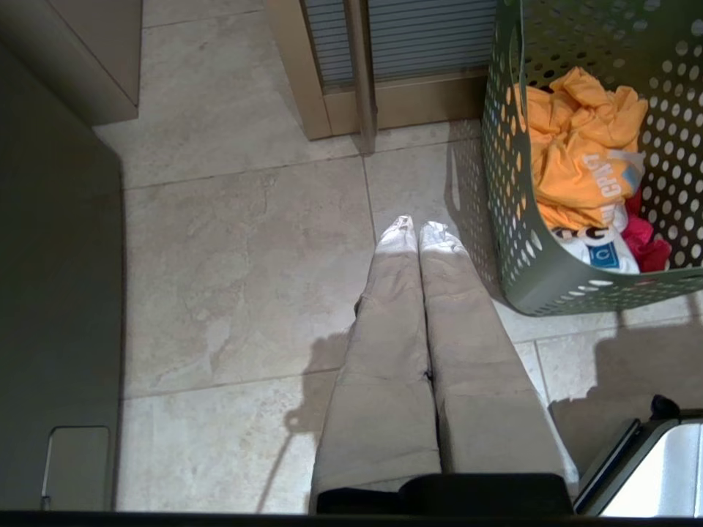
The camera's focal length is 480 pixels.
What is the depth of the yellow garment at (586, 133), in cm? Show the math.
True size ≈ 21.3 cm
Opposite edges: (586, 73), (586, 226)
Size in pixels = 226 - 73 = 153 px
Depth = focal length × true size / size in pixels = 480 × 21.3 / 153 = 66.8 cm
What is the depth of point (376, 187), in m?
0.765
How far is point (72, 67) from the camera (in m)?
0.730
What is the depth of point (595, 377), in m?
0.650
